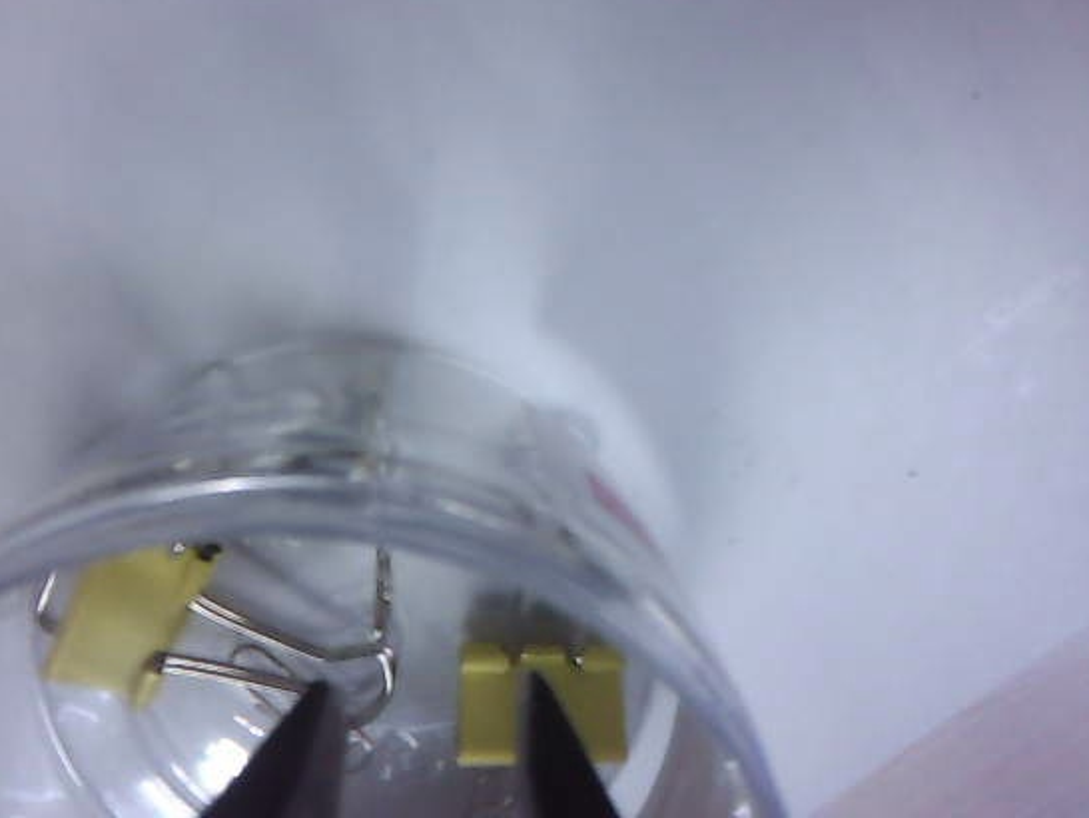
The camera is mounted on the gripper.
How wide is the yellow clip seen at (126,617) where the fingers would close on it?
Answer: Around 1.6 cm across.
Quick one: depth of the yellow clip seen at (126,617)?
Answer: Somewhere near 13.2 cm.
